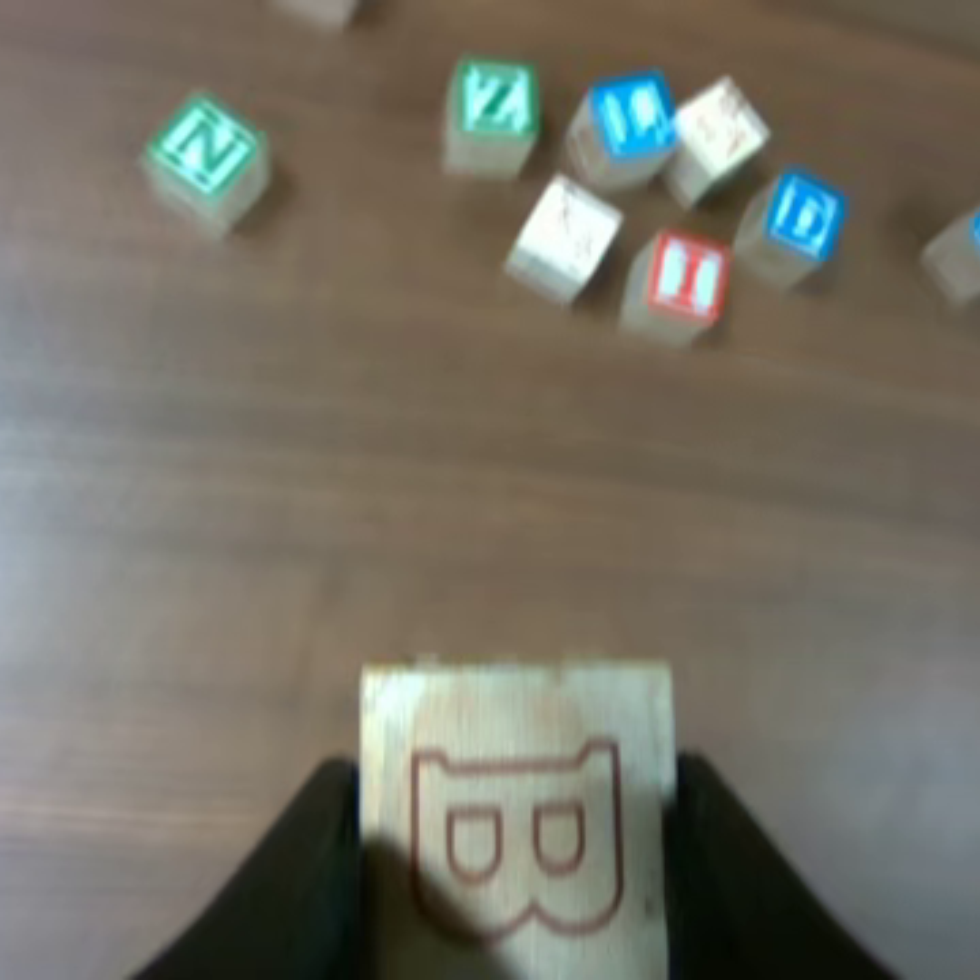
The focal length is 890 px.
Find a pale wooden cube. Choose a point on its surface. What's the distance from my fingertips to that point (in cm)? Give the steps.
Where the fingertips would meet: at (510, 805), depth ≈ 9.5 cm
Pale wooden cube: at (513, 752), depth ≈ 8.1 cm
Ahead = object depth − fingertip depth = 8.1 − 9.5 = -1.4 cm
Right of the fingertips ≈ 0.0 cm
Down from the fingertips ≈ -1.0 cm
Distance = √(ahead² + right² + down²) = √((-1.4)² + 0.0² + (-1.0)²) = 1.7 cm
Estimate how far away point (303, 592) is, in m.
0.323
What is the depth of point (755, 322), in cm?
37.4
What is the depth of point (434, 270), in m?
0.350
